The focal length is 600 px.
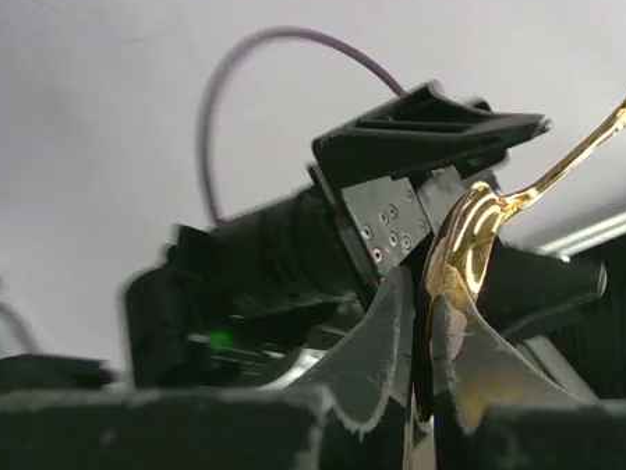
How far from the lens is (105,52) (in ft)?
1.942

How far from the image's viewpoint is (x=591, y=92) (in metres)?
0.697

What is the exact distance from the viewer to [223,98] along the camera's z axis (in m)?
0.630

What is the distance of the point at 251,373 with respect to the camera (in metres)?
0.348

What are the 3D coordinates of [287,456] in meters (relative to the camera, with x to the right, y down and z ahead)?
(-0.001, 0.012, 0.034)

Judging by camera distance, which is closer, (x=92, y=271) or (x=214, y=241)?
(x=214, y=241)

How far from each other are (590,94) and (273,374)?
1.836ft

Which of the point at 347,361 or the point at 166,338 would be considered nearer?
the point at 347,361

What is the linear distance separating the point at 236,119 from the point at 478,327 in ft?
1.864

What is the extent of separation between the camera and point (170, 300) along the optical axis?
0.341 metres

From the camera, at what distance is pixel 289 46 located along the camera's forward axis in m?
0.613

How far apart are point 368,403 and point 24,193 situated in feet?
2.110

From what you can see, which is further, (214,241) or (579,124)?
(579,124)

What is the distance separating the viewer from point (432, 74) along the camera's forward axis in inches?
25.69

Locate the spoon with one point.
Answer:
(558,168)

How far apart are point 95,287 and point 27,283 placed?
6.4 cm

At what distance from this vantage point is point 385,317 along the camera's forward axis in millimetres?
109

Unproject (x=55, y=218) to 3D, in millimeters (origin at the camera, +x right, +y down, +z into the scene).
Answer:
(-254, -18, 667)
